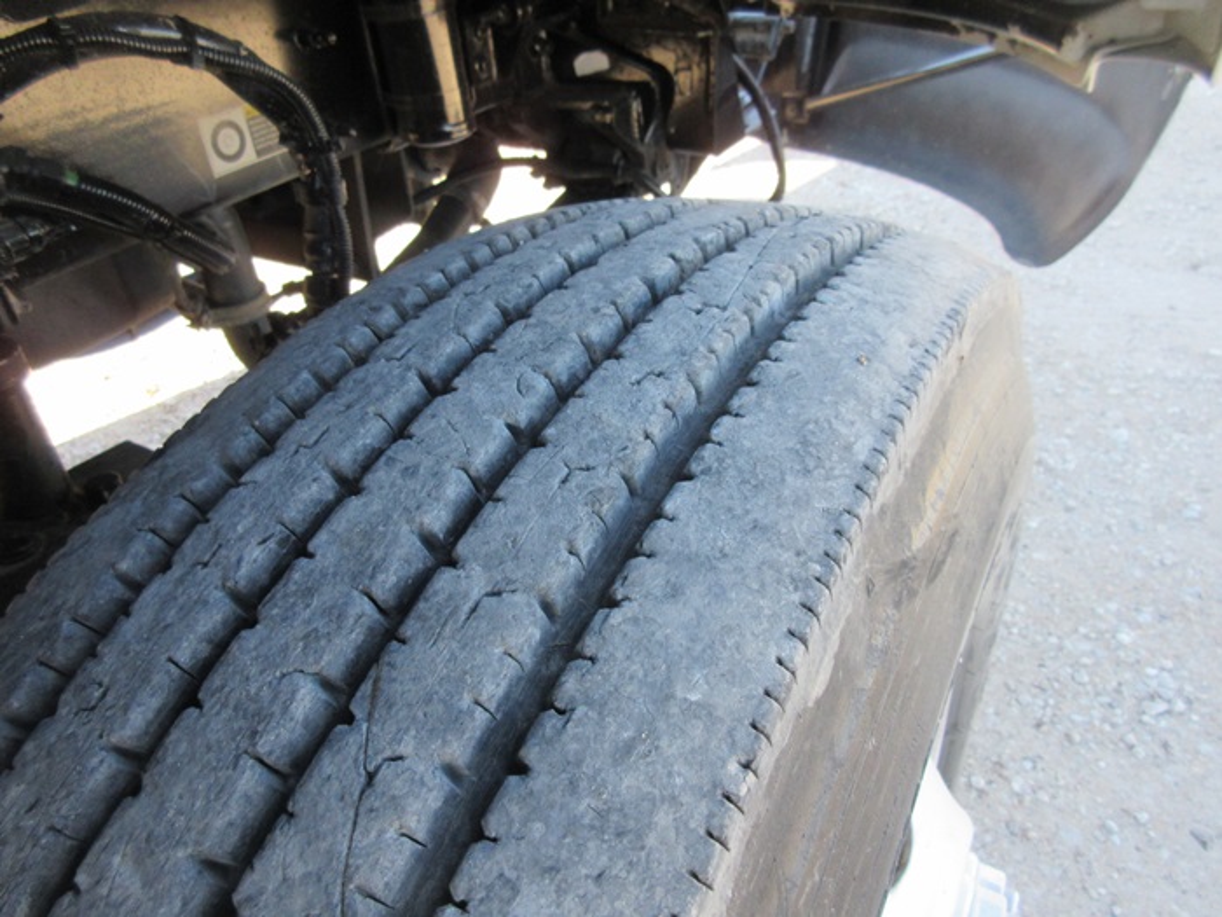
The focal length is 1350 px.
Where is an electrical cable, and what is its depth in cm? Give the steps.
Location: (767, 123)
Edge pixels: (737, 55), (784, 194)
Span in pixels = √((784 - 737)² + (194 - 55)²) = 147 px
Actual span ≈ 14.5 cm
Distance from the camera = focal length × actual span / span in pixels = 1350 × 14.5 / 147 = 133.2 cm
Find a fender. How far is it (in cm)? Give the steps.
Location: (999, 131)
Edge pixels: (789, 128), (1146, 156)
Span in pixels = √((1146 - 789)² + (156 - 128)²) = 358 px
Actual span ≈ 39.0 cm
Distance from the camera = focal length × actual span / span in pixels = 1350 × 39.0 / 358 = 147.1 cm
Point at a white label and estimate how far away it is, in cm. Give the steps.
Location: (238, 138)
Edge pixels: (205, 144), (278, 133)
Span in pixels = √((278 - 205)² + (144 - 133)²) = 74 px
Actual span ≈ 5.8 cm
Distance from the camera = focal length × actual span / span in pixels = 1350 × 5.8 / 74 = 105.8 cm
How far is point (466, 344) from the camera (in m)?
0.934
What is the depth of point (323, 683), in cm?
79.4
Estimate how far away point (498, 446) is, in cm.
86.6
